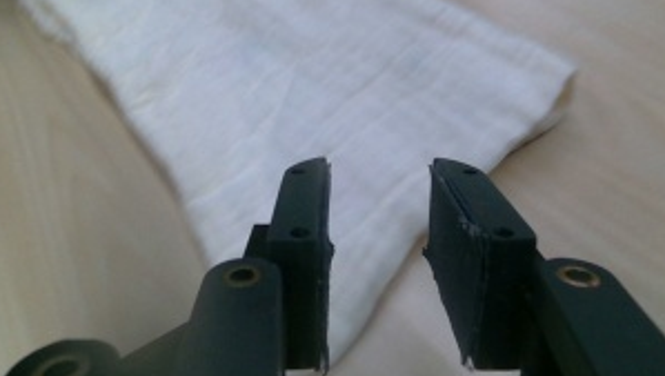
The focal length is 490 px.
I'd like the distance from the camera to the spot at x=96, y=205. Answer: approx. 18.9 cm
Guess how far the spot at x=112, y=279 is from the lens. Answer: approx. 17.0 cm
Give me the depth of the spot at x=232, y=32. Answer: approx. 23.8 cm
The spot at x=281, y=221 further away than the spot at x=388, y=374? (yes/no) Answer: no
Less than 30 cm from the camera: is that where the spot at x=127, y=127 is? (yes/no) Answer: yes
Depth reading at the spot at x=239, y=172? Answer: approx. 18.7 cm
